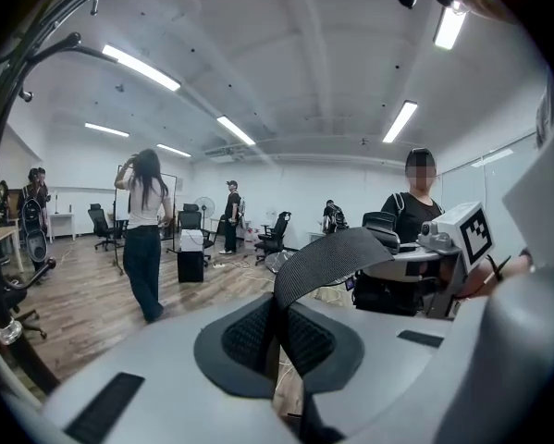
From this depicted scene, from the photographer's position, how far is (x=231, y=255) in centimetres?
328.5

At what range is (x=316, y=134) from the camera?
3736mm

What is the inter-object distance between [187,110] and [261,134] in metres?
2.208

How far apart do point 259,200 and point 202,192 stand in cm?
261.3

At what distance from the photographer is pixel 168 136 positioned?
11.447ft

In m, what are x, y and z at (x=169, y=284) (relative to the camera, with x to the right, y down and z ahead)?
(-1.589, 0.923, 1.648)

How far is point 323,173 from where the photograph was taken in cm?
391.1

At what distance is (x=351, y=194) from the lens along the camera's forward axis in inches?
143.68

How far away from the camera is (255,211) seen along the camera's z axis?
4532 millimetres

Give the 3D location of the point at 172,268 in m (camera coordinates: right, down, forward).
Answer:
(-1.907, 0.848, 2.110)

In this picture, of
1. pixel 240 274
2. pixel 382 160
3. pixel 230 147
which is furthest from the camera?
pixel 230 147

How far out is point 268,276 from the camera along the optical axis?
247.9 cm

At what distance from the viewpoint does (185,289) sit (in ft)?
5.337

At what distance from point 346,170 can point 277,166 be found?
2.106 metres

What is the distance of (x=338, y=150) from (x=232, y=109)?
9.653 ft

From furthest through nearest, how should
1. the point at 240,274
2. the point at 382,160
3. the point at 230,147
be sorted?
1. the point at 230,147
2. the point at 382,160
3. the point at 240,274

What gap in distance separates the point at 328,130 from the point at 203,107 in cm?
333.5

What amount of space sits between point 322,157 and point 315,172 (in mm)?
497

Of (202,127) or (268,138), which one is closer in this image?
(202,127)

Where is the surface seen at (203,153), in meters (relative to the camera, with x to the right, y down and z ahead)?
(-2.580, -2.472, 4.342)

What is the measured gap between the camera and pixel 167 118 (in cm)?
265.0

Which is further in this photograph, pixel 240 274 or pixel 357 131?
pixel 357 131

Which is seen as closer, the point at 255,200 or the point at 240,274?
the point at 240,274
